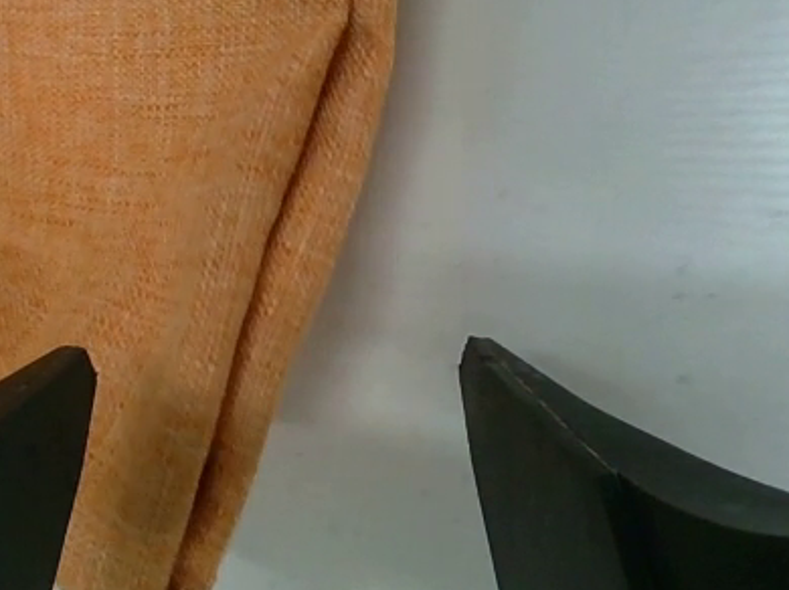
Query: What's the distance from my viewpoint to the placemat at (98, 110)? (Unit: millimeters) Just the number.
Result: 205
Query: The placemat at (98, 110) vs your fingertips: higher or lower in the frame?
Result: higher
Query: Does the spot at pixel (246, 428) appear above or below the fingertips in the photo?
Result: below
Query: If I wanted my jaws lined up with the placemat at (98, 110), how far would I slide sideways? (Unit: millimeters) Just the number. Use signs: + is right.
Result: -47
